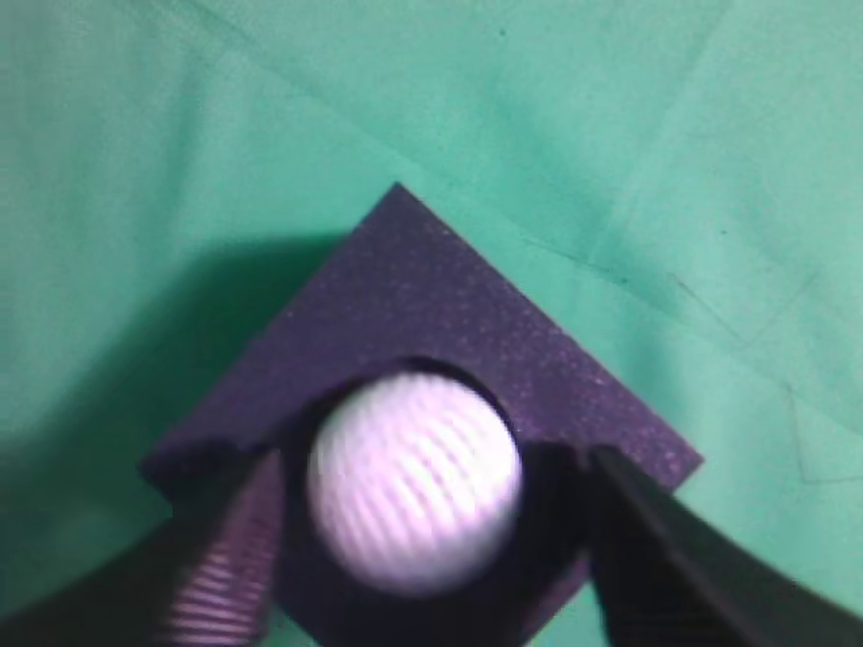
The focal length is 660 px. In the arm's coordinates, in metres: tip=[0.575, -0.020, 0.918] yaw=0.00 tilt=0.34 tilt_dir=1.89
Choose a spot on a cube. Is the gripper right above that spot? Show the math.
Cube: pixel (472, 325)
Going straight down, the gripper lands at: (428, 438)
Offset right in the picture ~ 0.007 m
Offset up in the picture ~ 0.019 m
Picture right, in the arm's axes = (cos(yaw), sin(yaw)) = (cos(0.00), sin(0.00)) = (1.000, 0.000)
Picture up, in the arm's axes = (-sin(yaw), cos(yaw)) = (0.000, 1.000)
Move = offset right * picture right + offset up * picture up = 0.007 * (1.000, 0.000) + 0.019 * (0.000, 1.000) = (0.007, 0.019) m
Goal = tip + move = (0.575, -0.020) + (0.007, 0.019) = (0.582, -0.001) m
Distance to move = sqrt(0.007**2 + 0.019**2) = 0.02025 m
Lined up (within 0.02 m)? 0.02025 >= 0.02, so no
